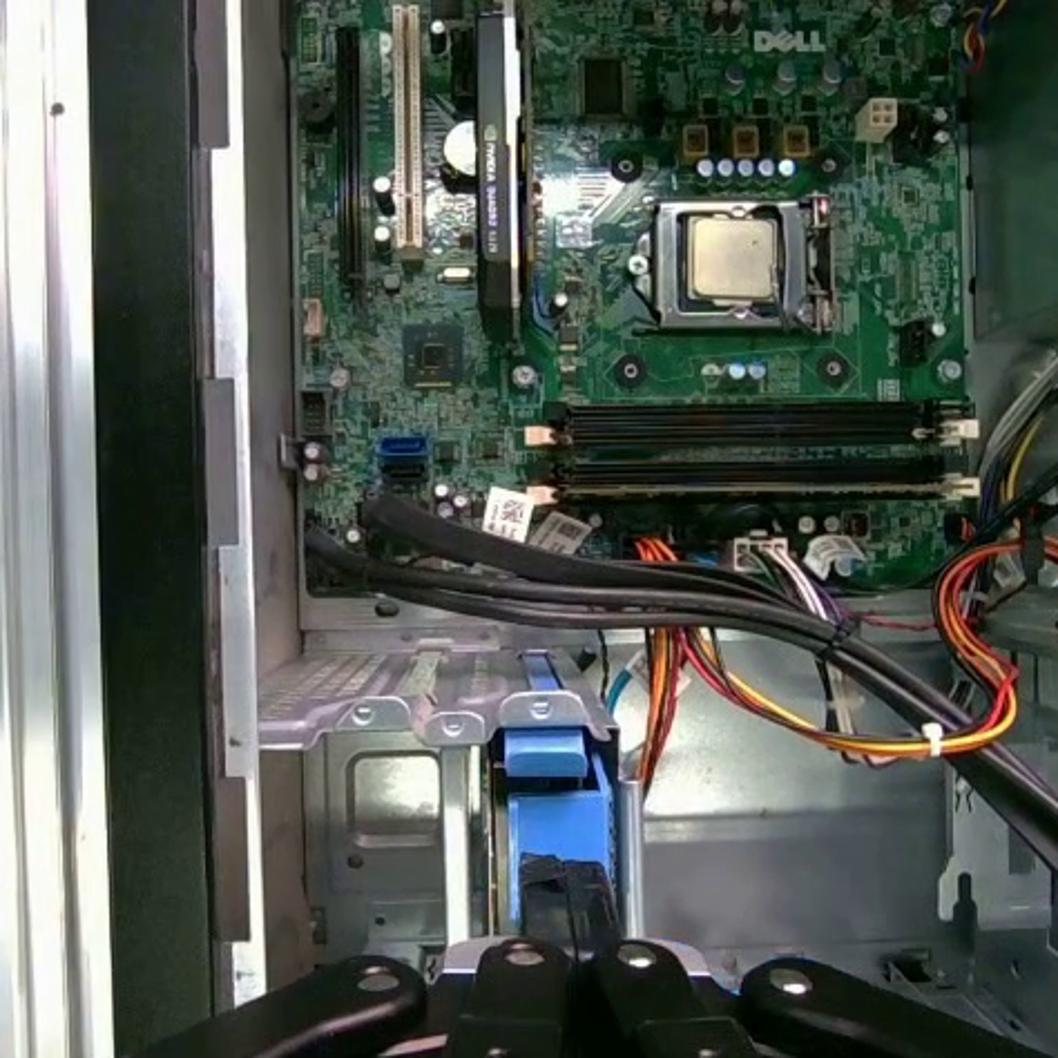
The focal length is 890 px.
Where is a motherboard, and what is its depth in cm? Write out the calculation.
Pixel: (632, 246)
Edge pixels: (300, 292), (963, 292)
Span in the image = 963 - 300 = 663 px
Actual span ≈ 24.3 cm
Distance from the camera = focal length × actual span / span in the image = 890 × 24.3 / 663 = 32.6 cm
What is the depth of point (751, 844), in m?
0.339
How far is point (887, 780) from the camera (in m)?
0.341
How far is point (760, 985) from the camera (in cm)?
10.8
